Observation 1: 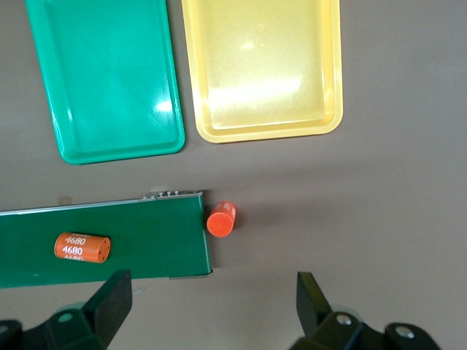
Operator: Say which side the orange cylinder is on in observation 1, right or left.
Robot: left
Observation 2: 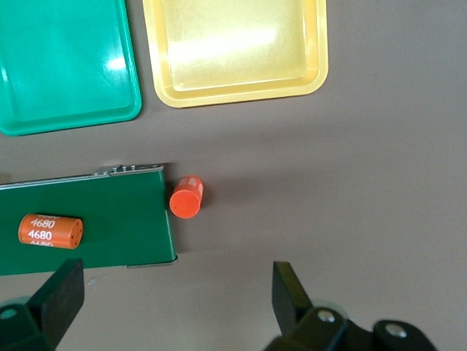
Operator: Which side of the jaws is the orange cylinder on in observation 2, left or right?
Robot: left
